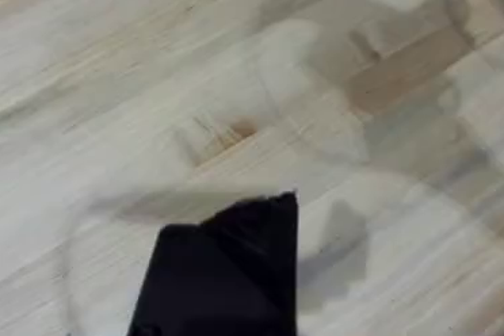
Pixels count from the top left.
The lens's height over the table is 50.1 centimeters.
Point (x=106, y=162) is 0.0 centimeters above the table.
